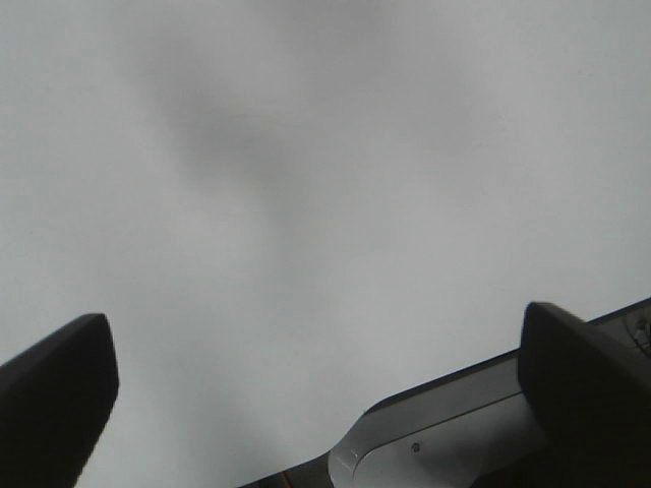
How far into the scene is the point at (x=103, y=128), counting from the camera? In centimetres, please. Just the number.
28.0
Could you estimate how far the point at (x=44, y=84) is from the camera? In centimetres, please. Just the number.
27.2
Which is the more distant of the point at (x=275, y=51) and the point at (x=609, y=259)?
point at (x=609, y=259)
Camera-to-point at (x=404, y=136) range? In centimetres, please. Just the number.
29.5
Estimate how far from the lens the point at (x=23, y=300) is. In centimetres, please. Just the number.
30.0
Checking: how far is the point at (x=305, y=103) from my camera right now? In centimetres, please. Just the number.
28.6
